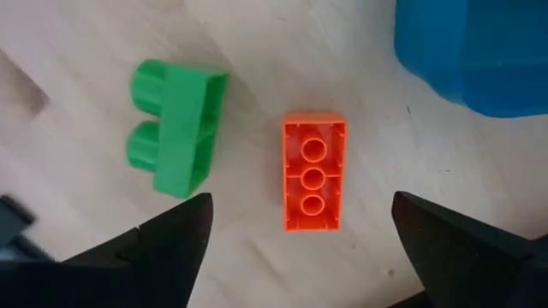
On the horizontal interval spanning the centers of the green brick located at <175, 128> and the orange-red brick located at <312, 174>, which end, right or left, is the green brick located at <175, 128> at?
left
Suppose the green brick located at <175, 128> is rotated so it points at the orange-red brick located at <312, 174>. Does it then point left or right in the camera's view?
right
